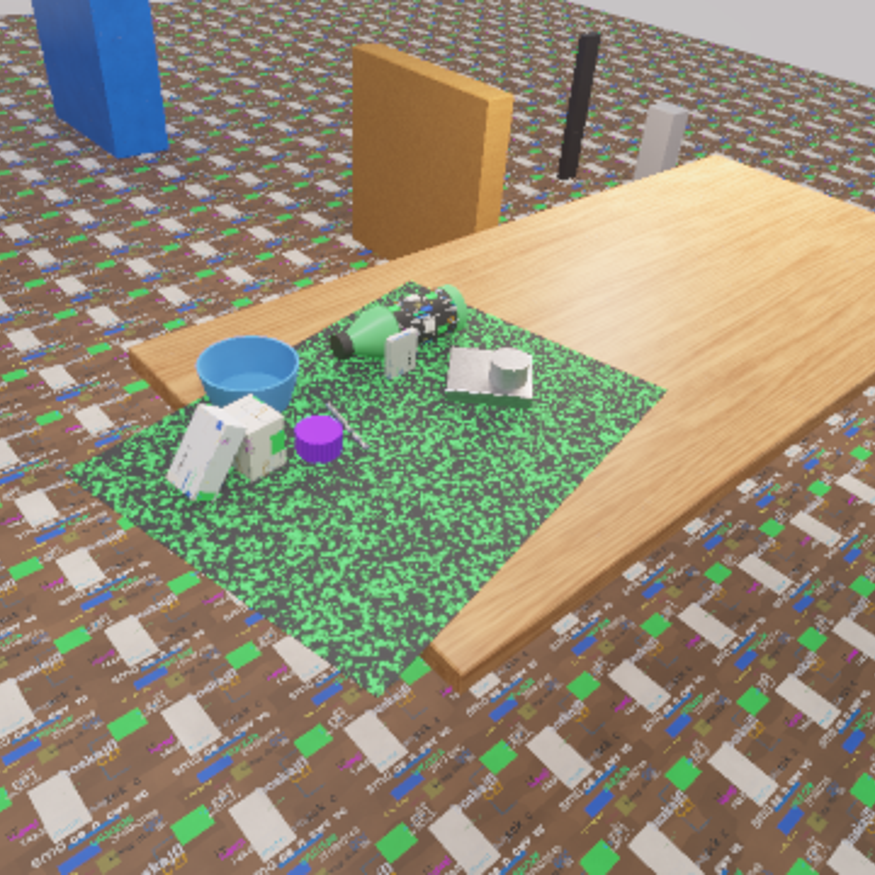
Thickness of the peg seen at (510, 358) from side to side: 4 centimetres
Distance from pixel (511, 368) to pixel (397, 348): 13 centimetres
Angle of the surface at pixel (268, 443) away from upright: 0 deg
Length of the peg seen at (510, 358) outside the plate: 3 centimetres
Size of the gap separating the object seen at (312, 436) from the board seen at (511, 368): 13 centimetres
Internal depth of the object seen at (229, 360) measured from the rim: 4 centimetres
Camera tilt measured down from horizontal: 39 deg
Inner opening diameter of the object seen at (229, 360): 10 centimetres
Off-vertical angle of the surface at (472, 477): 90 deg
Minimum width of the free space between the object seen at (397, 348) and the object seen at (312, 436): 12 centimetres
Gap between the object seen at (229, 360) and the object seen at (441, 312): 5 centimetres
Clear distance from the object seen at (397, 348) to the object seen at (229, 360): 10 centimetres
